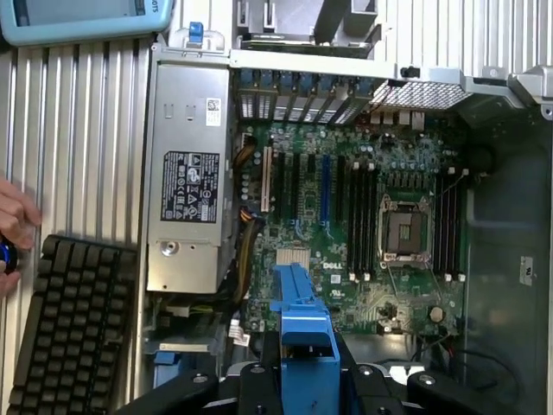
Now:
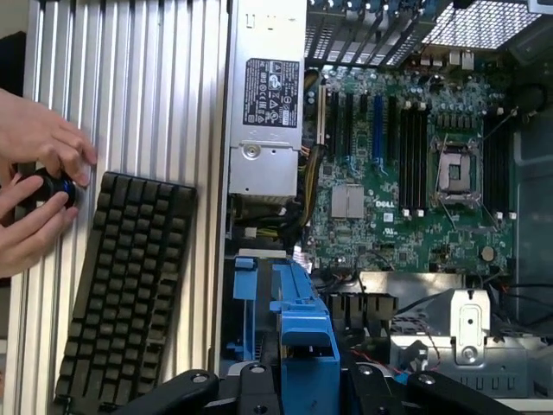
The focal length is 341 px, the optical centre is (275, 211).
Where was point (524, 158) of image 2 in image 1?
[476, 218]
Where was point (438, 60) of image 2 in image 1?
[388, 118]
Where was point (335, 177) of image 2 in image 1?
[281, 239]
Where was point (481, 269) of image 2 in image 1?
[430, 329]
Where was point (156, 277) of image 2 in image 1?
[99, 343]
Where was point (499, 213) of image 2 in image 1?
[448, 276]
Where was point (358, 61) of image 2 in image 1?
[306, 119]
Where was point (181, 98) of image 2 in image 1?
[125, 159]
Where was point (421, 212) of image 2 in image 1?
[367, 275]
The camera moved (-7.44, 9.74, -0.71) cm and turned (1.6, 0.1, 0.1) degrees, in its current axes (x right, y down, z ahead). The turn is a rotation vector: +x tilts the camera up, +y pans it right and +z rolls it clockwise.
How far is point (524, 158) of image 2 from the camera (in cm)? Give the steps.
In image 1: (476, 218)
Lens distortion: small
With the camera's turn undone = (476, 218) rotated by (-1.6, -0.1, -0.1) degrees = (475, 227)
Disparity in y = 227 − 158 = 69 px
Pixels from centre = 227 − 211 = 16 px
Depth = (focal length × move down − pixels from centre × move ahead) ÷ disparity = (341 × 9.74 − 16 × (-0.71)) ÷ 69 = (3321.34 − (-11.36)) ÷ 69 = 3332.7 ÷ 69 = 48.3 cm
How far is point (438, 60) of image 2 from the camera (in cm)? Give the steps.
In image 1: (388, 118)
Lens distortion: small
With the camera's turn undone = (388, 118) rotated by (-1.6, -0.1, -0.1) degrees = (386, 128)
Disparity in y = 128 − 60 = 68 px
Pixels from centre = 128 − 211 = -83 px
Depth = (focal length × move down − pixels from centre × move ahead) ÷ disparity = (341 × 9.74 − (-83) × (-0.71)) ÷ 68 = (3321.34 − 58.93) ÷ 68 = 3262.41 ÷ 68 = 48.0 cm
